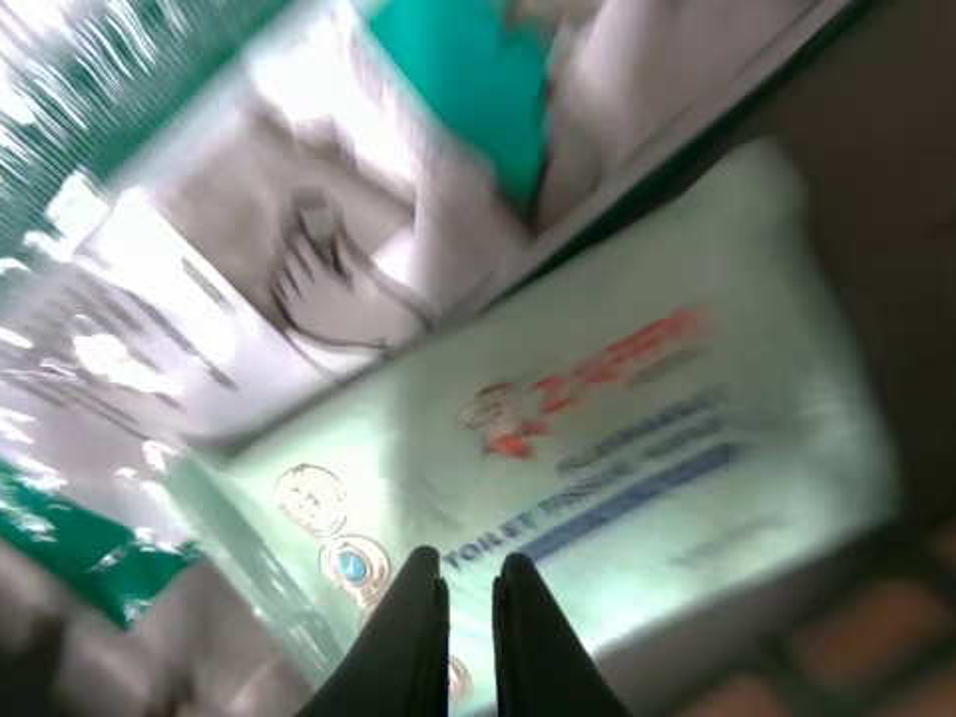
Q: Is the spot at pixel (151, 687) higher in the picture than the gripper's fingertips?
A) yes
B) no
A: B)
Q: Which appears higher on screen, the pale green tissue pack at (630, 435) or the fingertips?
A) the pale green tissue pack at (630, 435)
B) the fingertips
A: A)
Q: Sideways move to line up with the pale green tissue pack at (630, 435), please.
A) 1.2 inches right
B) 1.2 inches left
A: A)
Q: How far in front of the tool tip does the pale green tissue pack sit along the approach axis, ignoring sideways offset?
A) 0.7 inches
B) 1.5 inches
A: B)
